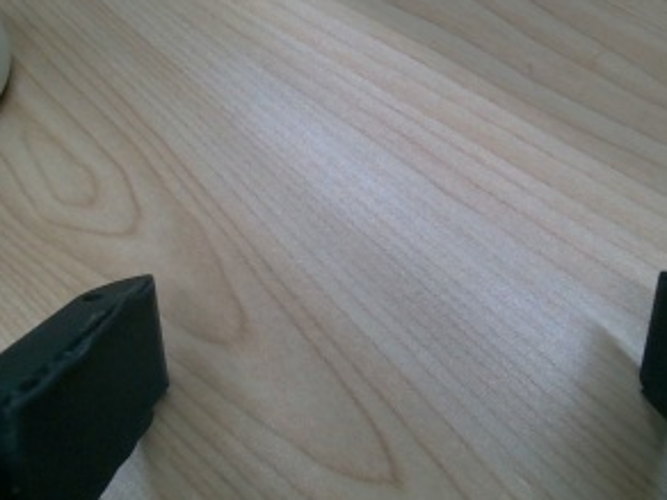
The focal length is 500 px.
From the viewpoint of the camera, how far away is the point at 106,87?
0.134 meters

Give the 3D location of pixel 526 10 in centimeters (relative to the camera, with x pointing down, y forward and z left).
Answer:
(-7.0, 14.2, -5.7)

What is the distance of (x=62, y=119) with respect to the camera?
0.129m

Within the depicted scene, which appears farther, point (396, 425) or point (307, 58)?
point (307, 58)

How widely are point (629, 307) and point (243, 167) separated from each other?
0.297 feet

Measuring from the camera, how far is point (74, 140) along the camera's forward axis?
126mm

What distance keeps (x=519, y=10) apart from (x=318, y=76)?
64 millimetres

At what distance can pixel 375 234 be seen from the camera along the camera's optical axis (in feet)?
0.359

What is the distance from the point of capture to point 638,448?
0.284ft

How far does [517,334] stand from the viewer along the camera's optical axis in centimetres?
9.7

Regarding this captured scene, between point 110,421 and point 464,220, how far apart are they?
0.079m

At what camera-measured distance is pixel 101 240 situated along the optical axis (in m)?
0.112

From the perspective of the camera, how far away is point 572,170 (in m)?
0.115

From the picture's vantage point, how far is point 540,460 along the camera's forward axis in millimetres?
87

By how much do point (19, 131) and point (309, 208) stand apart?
3.03 inches

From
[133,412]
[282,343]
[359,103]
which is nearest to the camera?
[133,412]

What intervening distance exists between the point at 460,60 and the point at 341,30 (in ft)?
0.114

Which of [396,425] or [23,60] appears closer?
[396,425]

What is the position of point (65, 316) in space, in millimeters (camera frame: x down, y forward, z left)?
(9, 69, 36)

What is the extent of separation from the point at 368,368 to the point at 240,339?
26 millimetres

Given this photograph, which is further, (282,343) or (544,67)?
(544,67)

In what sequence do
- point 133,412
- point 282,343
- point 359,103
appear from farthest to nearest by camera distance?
1. point 359,103
2. point 282,343
3. point 133,412

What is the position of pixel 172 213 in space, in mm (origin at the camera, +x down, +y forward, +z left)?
(-8, 114, 36)
